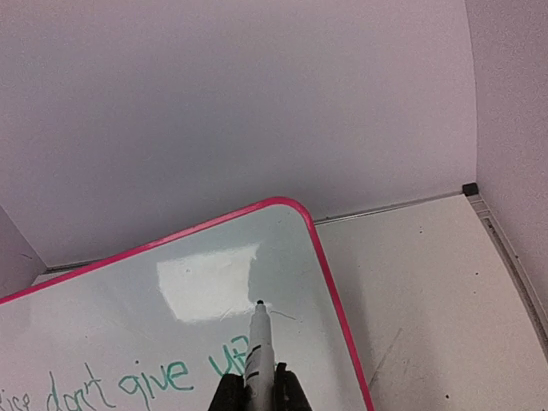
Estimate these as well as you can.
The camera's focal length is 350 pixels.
**Question:** I need to know if pixel x=413, y=216 is closer than 720 millimeters to the camera. (yes/no)
**Answer:** Yes.

**Question:** Tell me how far into the scene pixel x=222, y=314 sits, measured from the camera. Give it in mm.
**Answer:** 247 millimeters.

**Question:** distance camera pixel x=411, y=137
Give it in mm.
**Answer:** 558 millimeters.

**Question:** Check whether the distance from the camera to pixel x=115, y=350 is below 370 millimeters. (yes/no)
**Answer:** Yes.

**Question:** I'd like the distance from the camera to pixel x=353, y=200. Give it in mm.
**Answer:** 647 millimeters.

**Question:** How far back from the lens is pixel x=510, y=120? Give it in mm.
**Answer:** 399 millimeters.

**Question:** dist pixel x=413, y=216 to pixel x=535, y=260? Give it in mm.
**Answer:** 228 millimeters.

**Question:** What is the distance between the camera and pixel x=535, y=260? Give it in mm.
**Answer:** 384 millimeters.

